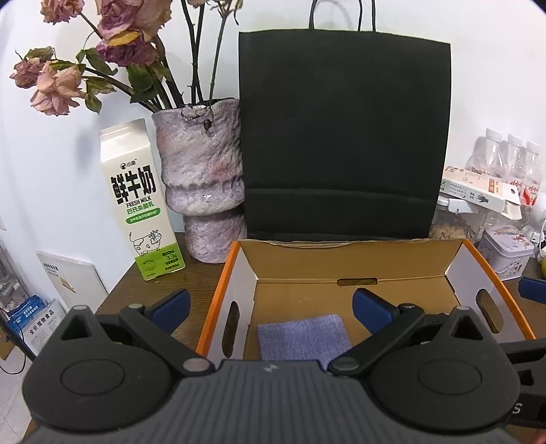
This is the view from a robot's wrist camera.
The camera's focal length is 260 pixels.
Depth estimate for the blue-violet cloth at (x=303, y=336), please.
about 26.3 centimetres
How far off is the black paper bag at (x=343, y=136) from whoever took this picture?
about 27.2 centimetres
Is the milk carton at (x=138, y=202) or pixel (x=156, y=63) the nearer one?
pixel (x=156, y=63)
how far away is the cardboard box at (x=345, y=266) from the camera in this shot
about 32.9 centimetres
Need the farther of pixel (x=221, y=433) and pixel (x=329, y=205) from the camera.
pixel (x=329, y=205)
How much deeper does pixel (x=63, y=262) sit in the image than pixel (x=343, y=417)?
about 64.7 centimetres
